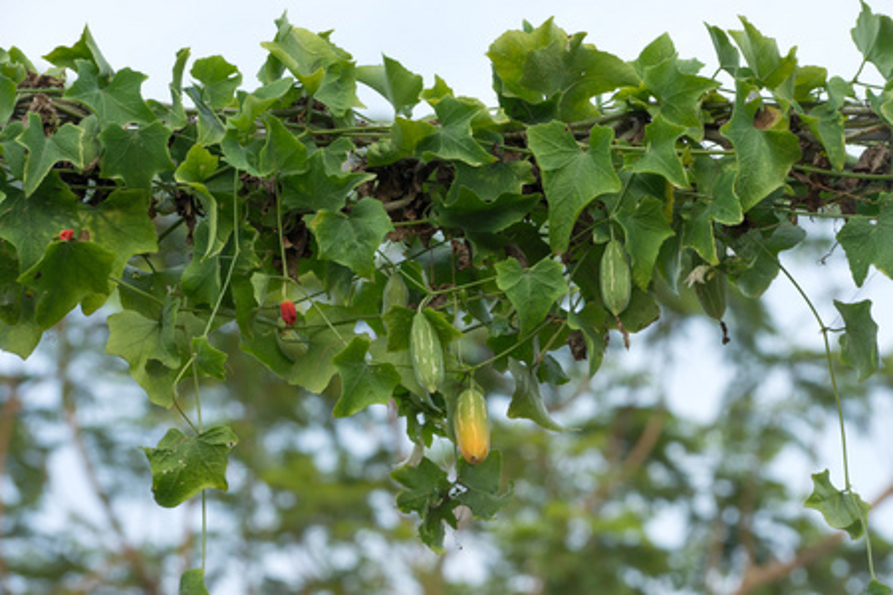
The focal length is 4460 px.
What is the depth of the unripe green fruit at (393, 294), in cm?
314.9
